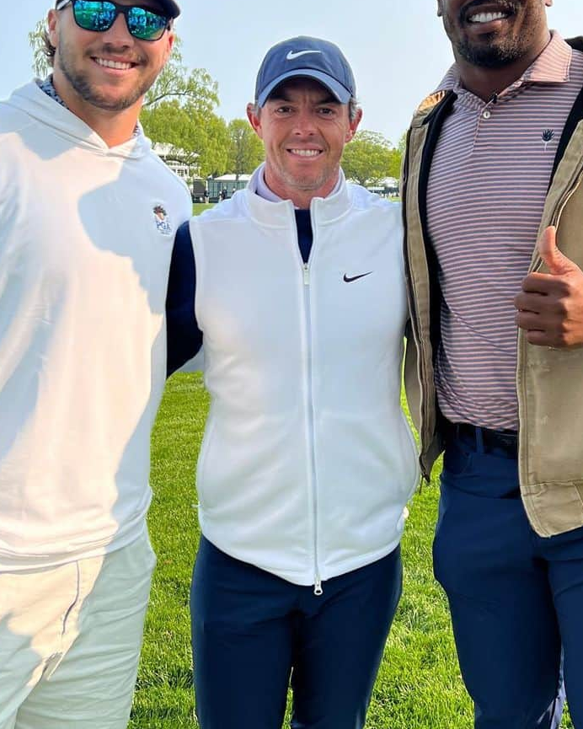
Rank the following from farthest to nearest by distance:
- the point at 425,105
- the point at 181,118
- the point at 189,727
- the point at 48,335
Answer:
the point at 181,118 → the point at 189,727 → the point at 425,105 → the point at 48,335

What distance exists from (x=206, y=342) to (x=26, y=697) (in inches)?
46.0

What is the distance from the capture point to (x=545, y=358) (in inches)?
95.7

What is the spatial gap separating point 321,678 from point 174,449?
230 inches

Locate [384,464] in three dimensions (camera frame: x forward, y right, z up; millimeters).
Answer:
(2623, 285, -307)

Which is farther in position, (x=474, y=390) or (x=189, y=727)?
(x=189, y=727)

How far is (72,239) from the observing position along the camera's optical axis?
2392 millimetres

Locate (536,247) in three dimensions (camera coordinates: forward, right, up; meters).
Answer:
(2.49, 0.71, 0.34)

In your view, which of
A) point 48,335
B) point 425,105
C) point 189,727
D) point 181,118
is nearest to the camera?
point 48,335

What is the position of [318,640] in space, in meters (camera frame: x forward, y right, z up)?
(2.57, 0.08, -0.83)

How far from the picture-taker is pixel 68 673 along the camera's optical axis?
2.57 meters

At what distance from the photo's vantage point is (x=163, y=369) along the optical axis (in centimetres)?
268

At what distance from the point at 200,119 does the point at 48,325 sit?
176 feet

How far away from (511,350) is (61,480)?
1.37 meters

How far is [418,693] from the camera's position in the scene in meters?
4.16

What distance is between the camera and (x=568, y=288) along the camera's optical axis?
2.19 meters

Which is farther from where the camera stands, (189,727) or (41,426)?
(189,727)

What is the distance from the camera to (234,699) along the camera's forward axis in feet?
8.35

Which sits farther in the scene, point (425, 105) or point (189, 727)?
point (189, 727)

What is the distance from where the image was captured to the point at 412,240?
108 inches

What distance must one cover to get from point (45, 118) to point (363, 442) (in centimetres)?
132

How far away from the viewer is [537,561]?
2.54 meters

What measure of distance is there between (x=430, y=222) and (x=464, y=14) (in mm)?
639
